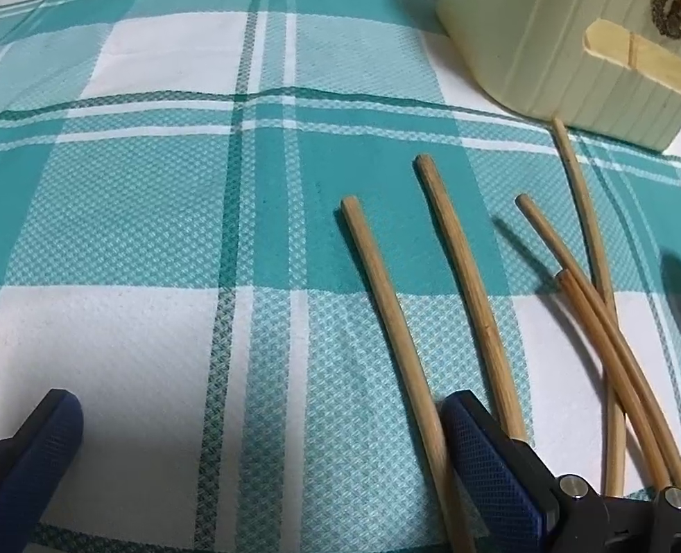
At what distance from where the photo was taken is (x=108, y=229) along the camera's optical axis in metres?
0.127

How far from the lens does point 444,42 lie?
8.74 inches

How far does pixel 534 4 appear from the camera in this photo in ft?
0.484

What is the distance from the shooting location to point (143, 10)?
8.19 inches

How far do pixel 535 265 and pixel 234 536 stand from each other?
0.131m

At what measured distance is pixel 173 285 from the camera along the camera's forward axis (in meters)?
0.122

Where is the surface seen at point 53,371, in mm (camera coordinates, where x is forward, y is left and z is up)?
(101, 81, -28)

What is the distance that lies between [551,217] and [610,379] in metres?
0.069

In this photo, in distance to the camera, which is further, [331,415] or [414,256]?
[414,256]

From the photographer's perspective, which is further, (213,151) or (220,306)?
(213,151)

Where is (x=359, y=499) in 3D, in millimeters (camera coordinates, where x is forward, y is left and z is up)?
(100, -7, -57)

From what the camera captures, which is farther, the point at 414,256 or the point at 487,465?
the point at 414,256

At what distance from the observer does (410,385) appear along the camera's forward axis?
0.116 metres

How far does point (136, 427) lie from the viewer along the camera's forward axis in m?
0.099

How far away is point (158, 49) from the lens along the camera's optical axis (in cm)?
18.4

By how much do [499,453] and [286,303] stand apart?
7.2 cm

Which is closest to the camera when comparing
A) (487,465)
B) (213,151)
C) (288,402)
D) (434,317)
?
(487,465)

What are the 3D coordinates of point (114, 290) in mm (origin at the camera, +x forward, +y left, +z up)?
(117, 68, -4)

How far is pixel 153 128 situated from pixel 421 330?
0.419ft

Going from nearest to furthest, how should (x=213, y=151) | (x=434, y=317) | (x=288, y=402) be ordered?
(x=288, y=402) → (x=434, y=317) → (x=213, y=151)

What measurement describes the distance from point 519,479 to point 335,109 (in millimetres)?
153

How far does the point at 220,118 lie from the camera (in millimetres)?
161

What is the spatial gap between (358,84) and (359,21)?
6.9 cm
